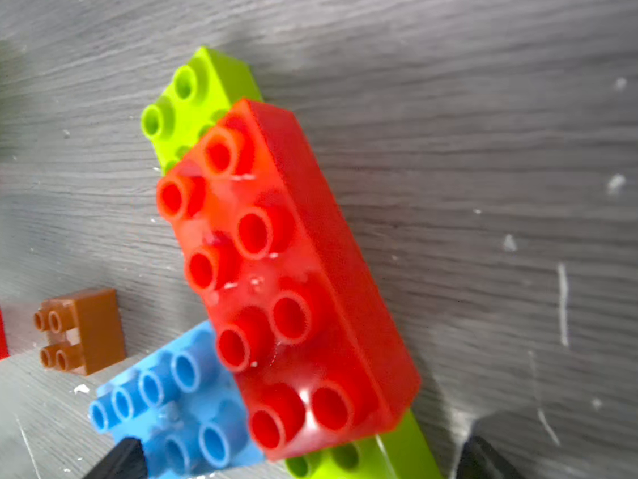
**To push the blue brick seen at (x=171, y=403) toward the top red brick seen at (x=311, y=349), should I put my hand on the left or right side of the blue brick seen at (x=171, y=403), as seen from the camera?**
Left.

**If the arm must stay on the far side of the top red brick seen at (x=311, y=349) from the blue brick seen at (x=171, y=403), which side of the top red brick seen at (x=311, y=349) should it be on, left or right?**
Right.

